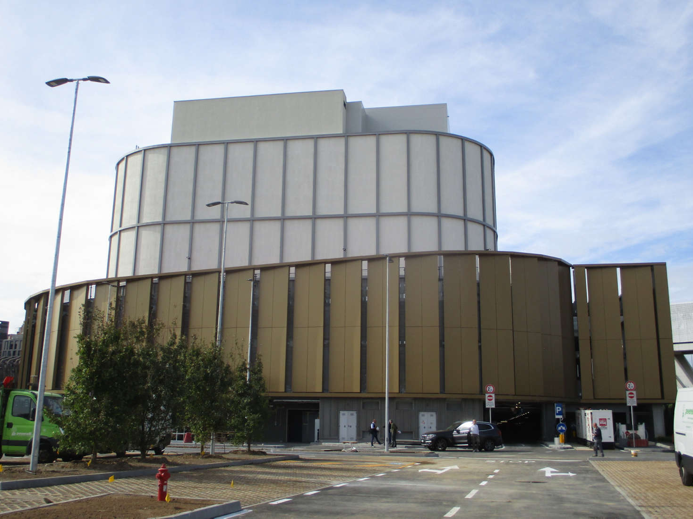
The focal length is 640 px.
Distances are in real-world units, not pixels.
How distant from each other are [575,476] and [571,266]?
27.9 m

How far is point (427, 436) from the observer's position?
35.9m

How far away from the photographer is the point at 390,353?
141ft

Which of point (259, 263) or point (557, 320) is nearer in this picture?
point (557, 320)

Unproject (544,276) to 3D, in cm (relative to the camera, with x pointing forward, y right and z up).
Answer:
(4486, 1374, -119)

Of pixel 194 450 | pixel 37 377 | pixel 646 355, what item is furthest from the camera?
pixel 37 377

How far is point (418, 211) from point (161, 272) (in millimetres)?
24972

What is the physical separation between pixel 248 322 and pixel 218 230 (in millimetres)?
18103

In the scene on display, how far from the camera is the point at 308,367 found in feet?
144

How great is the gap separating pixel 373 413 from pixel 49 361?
2744 centimetres

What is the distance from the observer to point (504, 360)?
42.3m

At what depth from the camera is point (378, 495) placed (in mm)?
15194

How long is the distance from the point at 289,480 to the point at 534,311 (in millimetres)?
29063

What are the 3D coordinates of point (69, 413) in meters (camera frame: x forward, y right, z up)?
(19.86, -8.59, -4.77)

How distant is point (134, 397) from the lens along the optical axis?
20.6 meters

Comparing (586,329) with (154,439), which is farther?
(586,329)

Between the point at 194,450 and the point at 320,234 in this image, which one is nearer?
the point at 194,450

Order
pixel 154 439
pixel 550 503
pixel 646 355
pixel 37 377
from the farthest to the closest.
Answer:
pixel 37 377
pixel 646 355
pixel 154 439
pixel 550 503

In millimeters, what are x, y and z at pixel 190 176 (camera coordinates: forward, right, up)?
(63502, -15473, 8252)

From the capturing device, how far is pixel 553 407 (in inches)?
1784

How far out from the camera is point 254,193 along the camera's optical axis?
61.5m

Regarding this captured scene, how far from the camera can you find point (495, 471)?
75.5ft

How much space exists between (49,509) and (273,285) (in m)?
34.8
